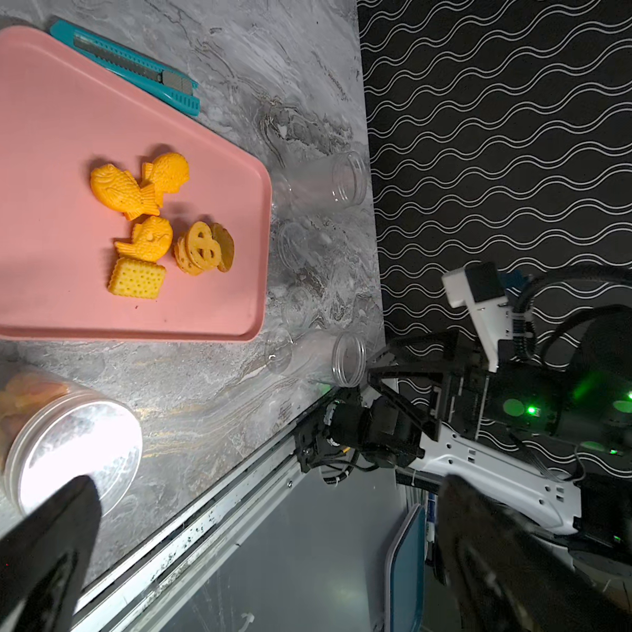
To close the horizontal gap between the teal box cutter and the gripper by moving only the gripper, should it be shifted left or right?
left

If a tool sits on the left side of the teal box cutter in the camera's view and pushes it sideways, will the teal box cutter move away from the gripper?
no

